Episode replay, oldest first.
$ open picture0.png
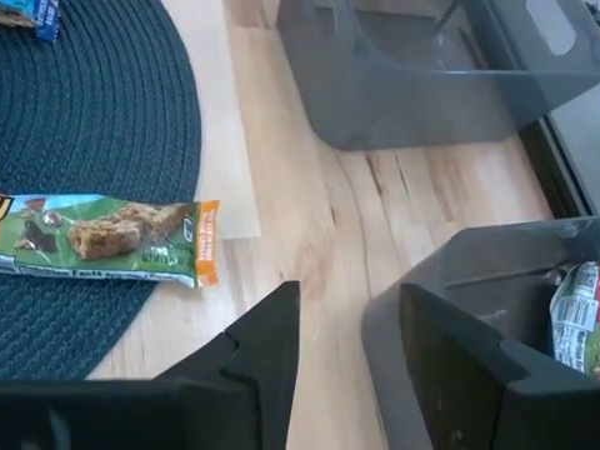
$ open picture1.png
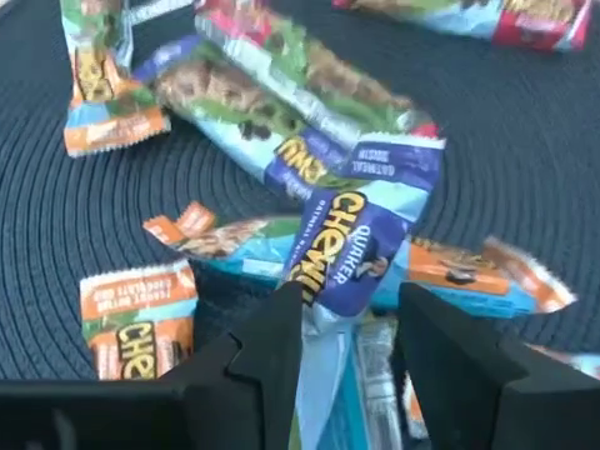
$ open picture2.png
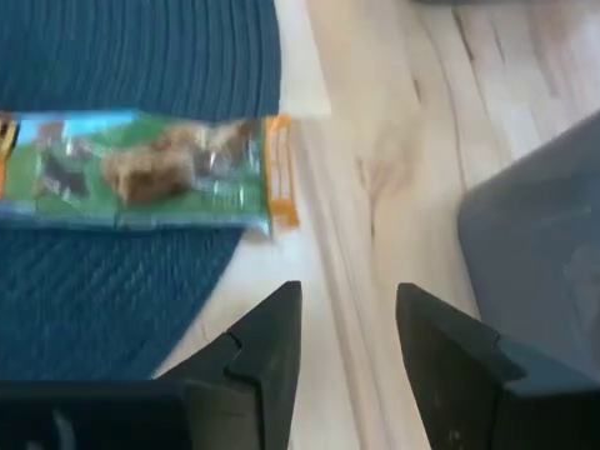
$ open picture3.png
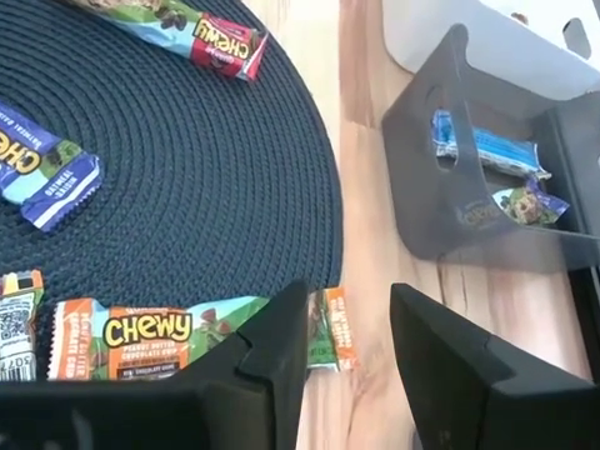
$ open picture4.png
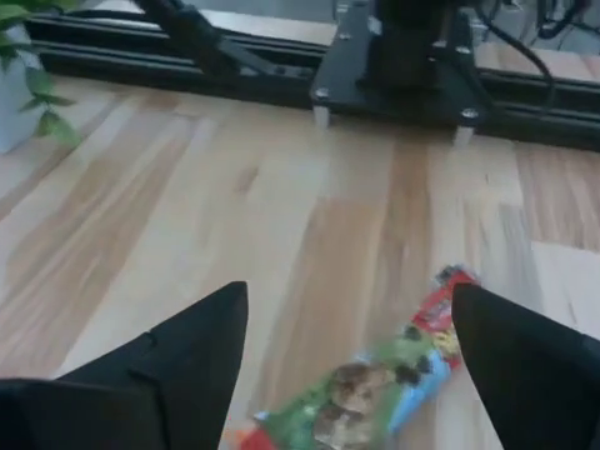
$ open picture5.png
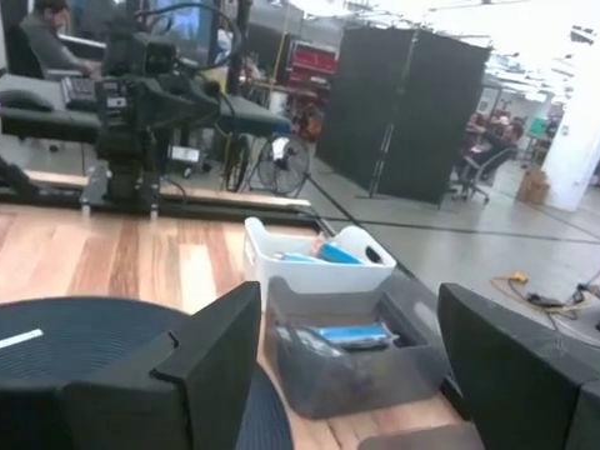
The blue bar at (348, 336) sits 474 mm from the camera.
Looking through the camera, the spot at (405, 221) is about 3806 mm away.
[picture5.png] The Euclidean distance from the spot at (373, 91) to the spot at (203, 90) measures 3804 mm.
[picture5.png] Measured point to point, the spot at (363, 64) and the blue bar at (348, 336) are 4193 mm apart.
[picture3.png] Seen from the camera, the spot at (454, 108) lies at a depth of 234 mm.
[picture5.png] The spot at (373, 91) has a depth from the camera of 4096 mm.
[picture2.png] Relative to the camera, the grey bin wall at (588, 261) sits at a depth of 121 mm.
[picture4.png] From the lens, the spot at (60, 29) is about 335 mm away.
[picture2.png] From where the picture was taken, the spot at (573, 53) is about 217 mm away.
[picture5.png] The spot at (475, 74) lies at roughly 3861 mm from the camera.
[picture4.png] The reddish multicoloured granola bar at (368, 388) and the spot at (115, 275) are 135 mm apart.
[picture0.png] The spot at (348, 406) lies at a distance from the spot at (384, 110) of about 153 mm.
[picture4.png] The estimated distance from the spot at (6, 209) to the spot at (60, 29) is 180 mm.
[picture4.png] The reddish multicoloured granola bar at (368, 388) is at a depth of 152 mm.
